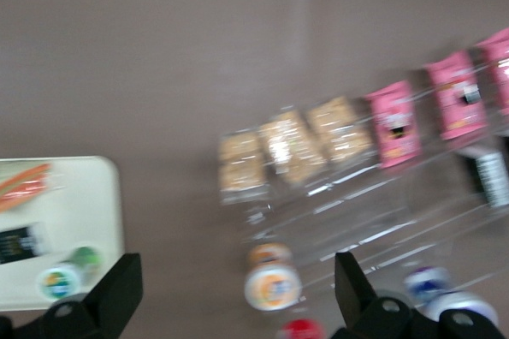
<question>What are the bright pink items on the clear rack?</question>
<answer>Pink snack packets</answer>
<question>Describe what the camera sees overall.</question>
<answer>A slightly blurry view from above shows a clear tiered rack holding rows of packaged snacks and some small tubs. To the left is a pale tray with a few items on it, including an orange packet and a black one. Two dark gripper fingers reach in from the bottom edge.</answer>
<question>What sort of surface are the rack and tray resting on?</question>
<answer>They are on a plain, smooth grey-brown surface.</answer>
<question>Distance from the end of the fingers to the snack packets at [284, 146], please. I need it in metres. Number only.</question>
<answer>0.376</answer>
